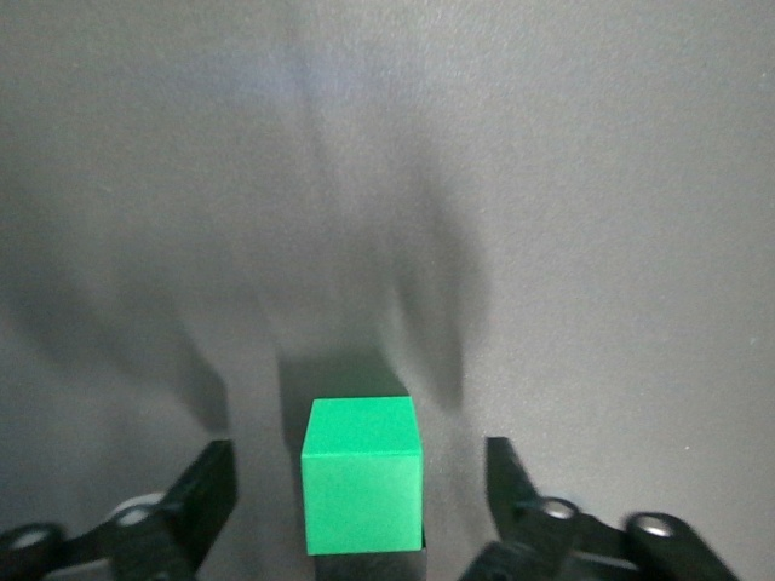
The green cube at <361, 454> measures 3cm across.
